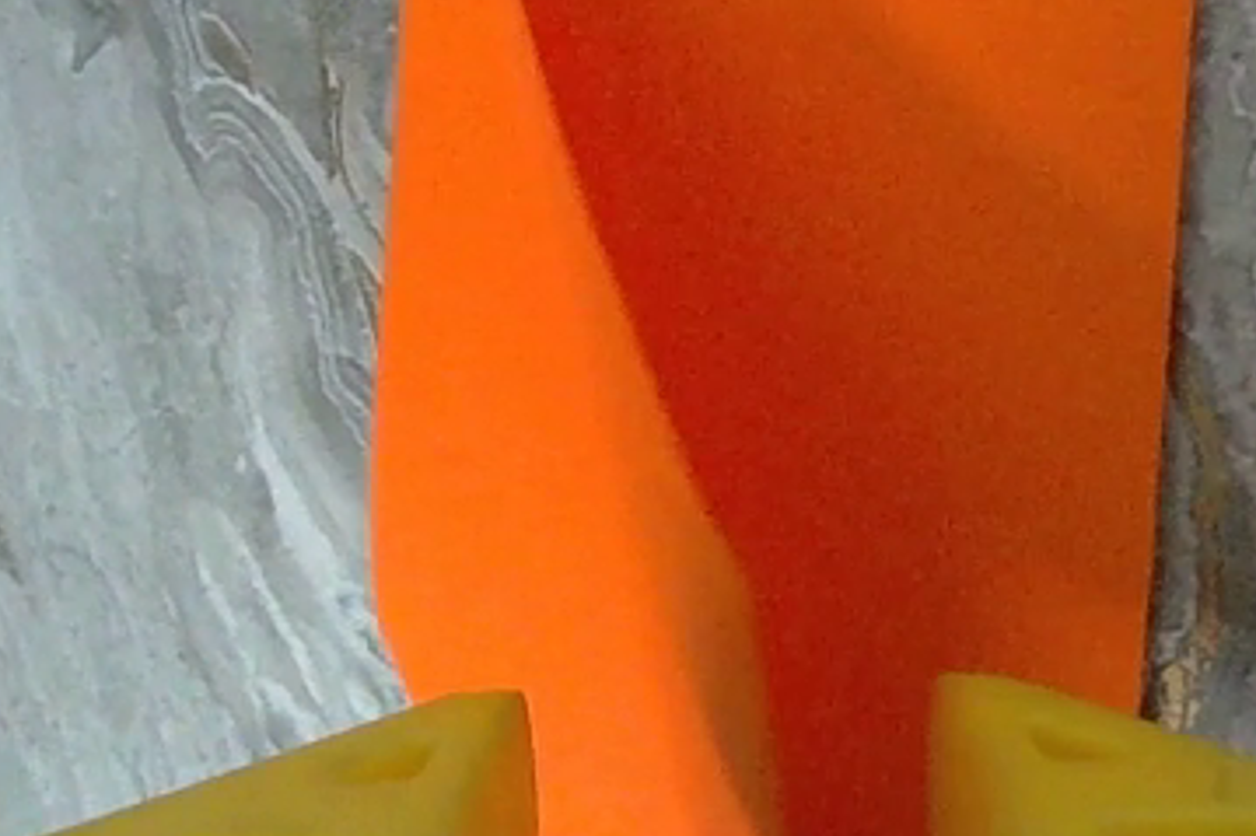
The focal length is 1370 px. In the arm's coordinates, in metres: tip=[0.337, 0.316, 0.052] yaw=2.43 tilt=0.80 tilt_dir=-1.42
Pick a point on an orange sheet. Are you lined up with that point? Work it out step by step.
Orange sheet: at (788, 127)
Spot straight below the gripper: (953, 652)
Offset right in the picture ~ -0.015 m
Offset up in the picture ~ 0.046 m
Picture right, in the arm's axes = (cos(yaw), sin(yaw)) = (cos(2.43), sin(2.43)) = (-0.757, 0.653)
Picture up, in the arm's axes = (-sin(yaw), cos(yaw)) = (-0.653, -0.757)
Move = offset right * picture right + offset up * picture up = -0.015 * (-0.757, 0.653) + 0.046 * (-0.653, -0.757) = (-0.019, -0.045) m
Goal = tip + move = (0.337, 0.316) + (-0.019, -0.045) = (0.318, 0.271) m
Length of the move = sqrt((-0.019)**2 + (-0.045)**2) = 0.049 m
Lined up (within 0.02 m)? 0.049 >= 0.02, so no
